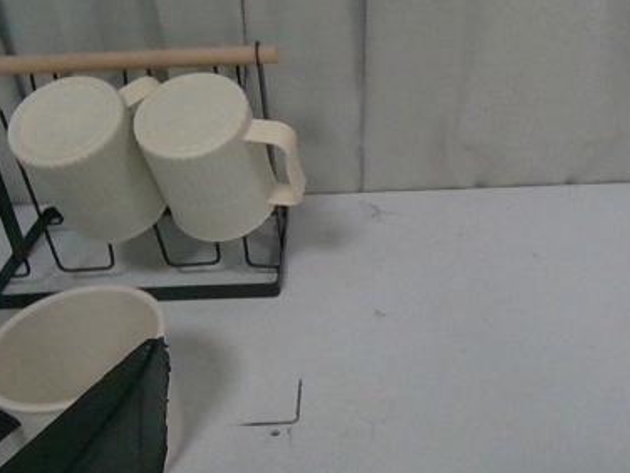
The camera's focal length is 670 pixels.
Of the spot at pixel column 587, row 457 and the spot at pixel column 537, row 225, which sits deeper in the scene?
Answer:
the spot at pixel column 537, row 225
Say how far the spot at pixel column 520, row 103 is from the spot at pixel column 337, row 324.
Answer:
about 24.9 centimeters
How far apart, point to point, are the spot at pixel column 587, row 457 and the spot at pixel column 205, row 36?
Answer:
about 39.8 centimeters
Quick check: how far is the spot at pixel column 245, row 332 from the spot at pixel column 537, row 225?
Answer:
about 26.9 centimeters
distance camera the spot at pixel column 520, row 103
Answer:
about 55.9 centimeters
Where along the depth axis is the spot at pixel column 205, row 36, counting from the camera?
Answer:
about 51.9 centimeters
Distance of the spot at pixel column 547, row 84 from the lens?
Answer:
about 54.7 centimeters
